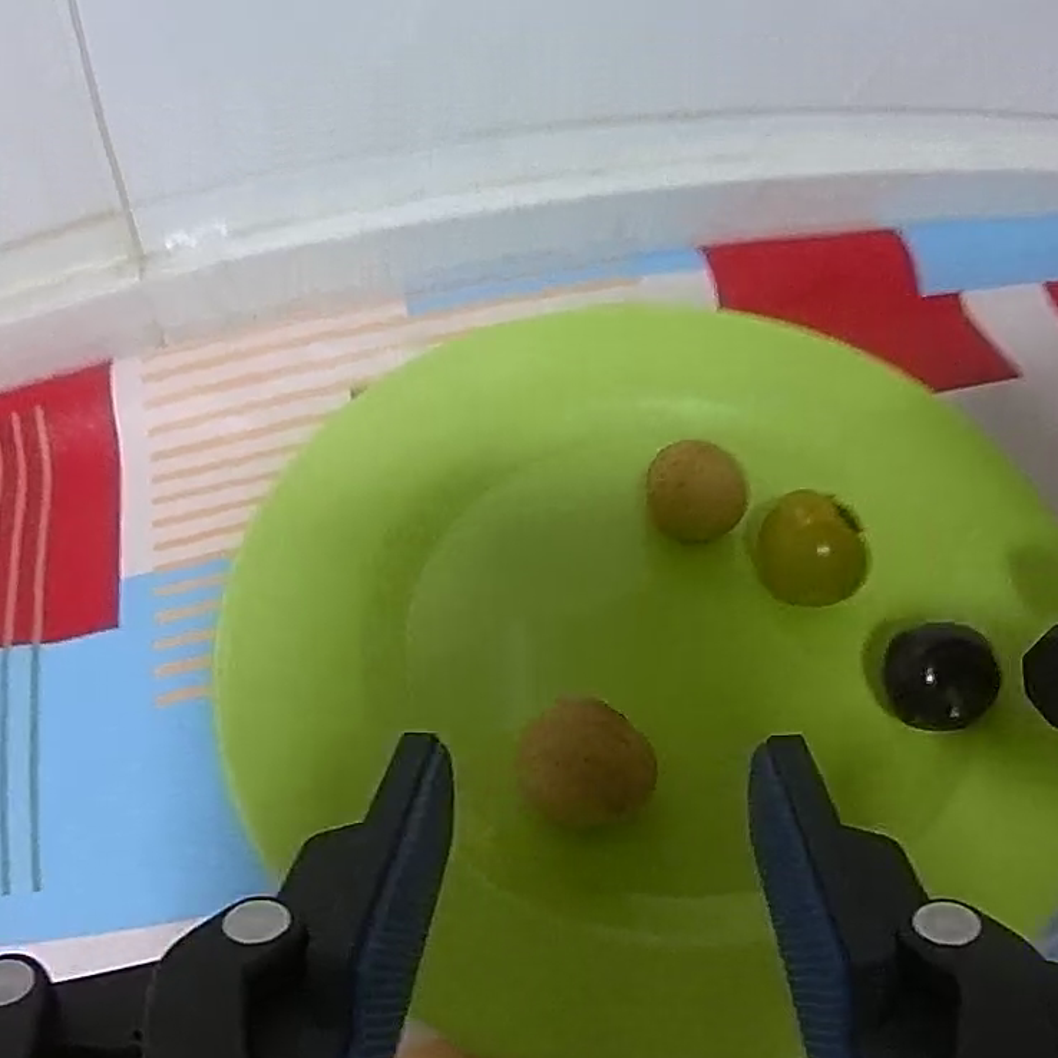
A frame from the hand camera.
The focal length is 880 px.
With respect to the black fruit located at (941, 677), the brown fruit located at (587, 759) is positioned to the left in the frame.
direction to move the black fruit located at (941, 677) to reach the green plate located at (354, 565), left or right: left
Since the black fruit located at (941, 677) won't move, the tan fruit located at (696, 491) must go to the right in the image to meet it.
